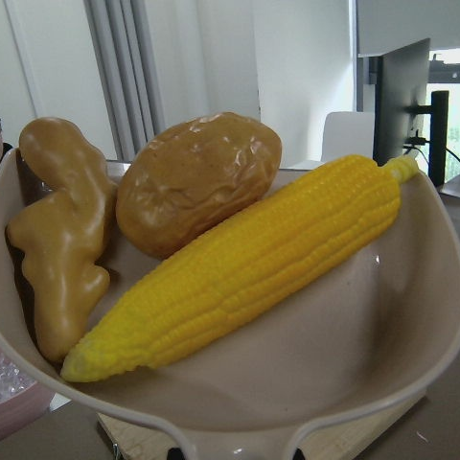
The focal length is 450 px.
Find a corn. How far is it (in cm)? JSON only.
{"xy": [270, 249], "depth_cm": 17.5}
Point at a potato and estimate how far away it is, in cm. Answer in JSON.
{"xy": [206, 168], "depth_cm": 18.2}
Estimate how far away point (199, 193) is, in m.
0.180
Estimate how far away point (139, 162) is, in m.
0.192
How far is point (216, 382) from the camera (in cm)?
17.7
